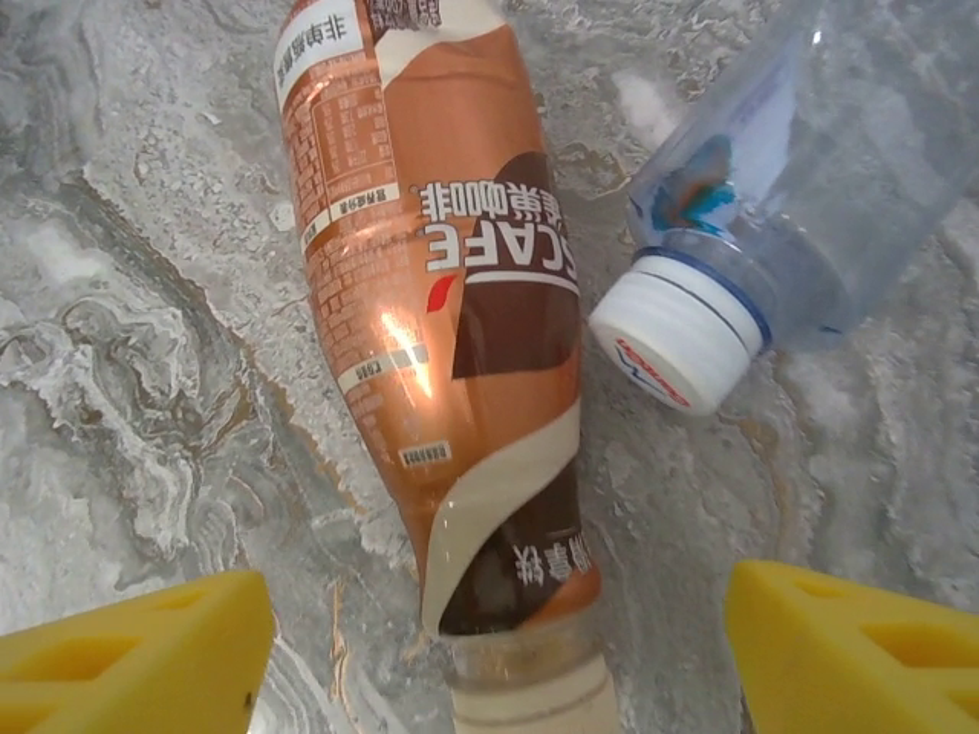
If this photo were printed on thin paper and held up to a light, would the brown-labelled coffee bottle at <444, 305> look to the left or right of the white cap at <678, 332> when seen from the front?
left
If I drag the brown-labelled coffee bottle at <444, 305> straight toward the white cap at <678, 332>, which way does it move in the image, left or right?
right
